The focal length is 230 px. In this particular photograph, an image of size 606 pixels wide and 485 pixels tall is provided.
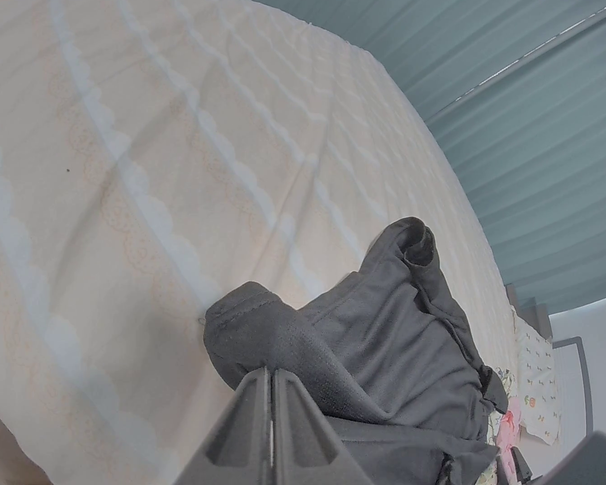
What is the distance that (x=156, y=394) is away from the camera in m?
0.087

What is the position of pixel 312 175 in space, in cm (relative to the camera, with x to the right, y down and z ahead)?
(0.9, -6.3, 21.8)

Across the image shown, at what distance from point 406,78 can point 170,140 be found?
5.229 ft

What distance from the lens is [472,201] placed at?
135.4 centimetres

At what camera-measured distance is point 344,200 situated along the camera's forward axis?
0.812ft

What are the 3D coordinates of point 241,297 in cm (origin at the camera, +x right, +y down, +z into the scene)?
(-3.3, 3.0, 12.1)

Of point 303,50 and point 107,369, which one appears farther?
point 303,50

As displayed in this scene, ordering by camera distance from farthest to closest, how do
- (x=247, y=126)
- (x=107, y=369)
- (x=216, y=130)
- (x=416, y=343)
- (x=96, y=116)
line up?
(x=416, y=343) > (x=247, y=126) > (x=216, y=130) > (x=96, y=116) > (x=107, y=369)

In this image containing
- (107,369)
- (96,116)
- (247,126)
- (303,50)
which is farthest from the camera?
(303,50)

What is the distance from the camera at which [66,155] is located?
9.0cm

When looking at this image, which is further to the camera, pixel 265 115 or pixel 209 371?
pixel 265 115

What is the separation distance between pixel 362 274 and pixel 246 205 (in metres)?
0.122

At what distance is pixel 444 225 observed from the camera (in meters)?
0.500

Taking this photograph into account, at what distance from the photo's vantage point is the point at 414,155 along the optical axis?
54.7 cm

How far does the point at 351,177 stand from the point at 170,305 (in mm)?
237

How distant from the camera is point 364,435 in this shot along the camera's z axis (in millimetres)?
145

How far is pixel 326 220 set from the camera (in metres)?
0.216

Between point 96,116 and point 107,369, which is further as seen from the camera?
point 96,116

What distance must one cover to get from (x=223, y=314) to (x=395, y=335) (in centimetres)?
15.7

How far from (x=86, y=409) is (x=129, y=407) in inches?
0.85

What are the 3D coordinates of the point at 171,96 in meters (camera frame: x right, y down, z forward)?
(-0.101, -0.118, 0.151)

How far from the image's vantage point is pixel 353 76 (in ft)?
1.657

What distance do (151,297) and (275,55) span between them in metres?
0.355
